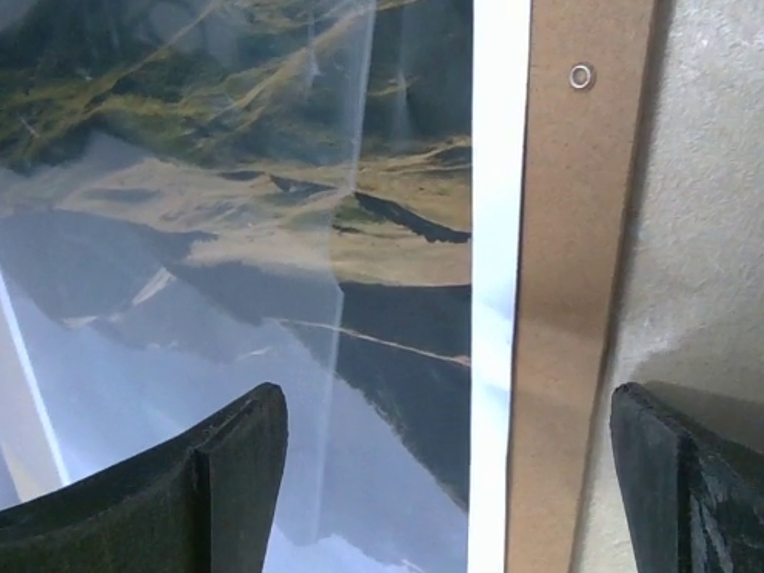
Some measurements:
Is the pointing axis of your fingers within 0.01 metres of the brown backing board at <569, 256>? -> no
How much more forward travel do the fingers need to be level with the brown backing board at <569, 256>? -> 23 millimetres
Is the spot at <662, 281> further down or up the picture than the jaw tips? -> up
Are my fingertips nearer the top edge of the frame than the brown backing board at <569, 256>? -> no
